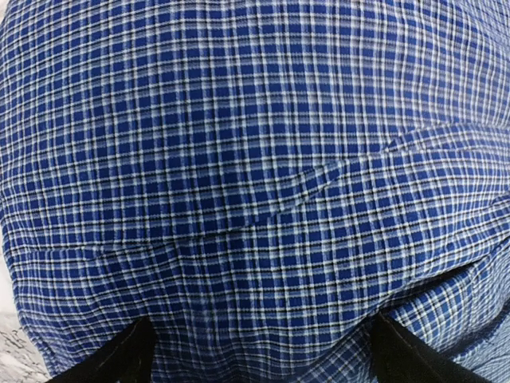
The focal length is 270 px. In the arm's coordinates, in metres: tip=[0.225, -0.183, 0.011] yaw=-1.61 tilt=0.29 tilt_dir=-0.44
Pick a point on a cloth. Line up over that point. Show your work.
Cloth: pixel (253, 175)
Going straight down, the gripper lands at: (262, 336)
Gap right in the picture ≈ -0.001 m
Gap up in the picture ≈ 0.060 m
Picture right, in the arm's axes = (cos(yaw), sin(yaw)) = (cos(-1.61), sin(-1.61)) = (-0.039, -0.999)
Picture up, in the arm's axes = (-sin(yaw), cos(yaw)) = (0.999, -0.039)
Move = gap right · picture right + gap up · picture up = -0.001 · (-0.039, -0.999) + 0.060 · (0.999, -0.039) = (0.060, -0.001) m
Goal = tip + move = (0.225, -0.183) + (0.060, -0.001) = (0.285, -0.184) m
Length of the move = √(0.060² + (-0.001)²) = 0.060 m
Already lined up (within 0.02 m)? 0.060 ≥ 0.02, so no
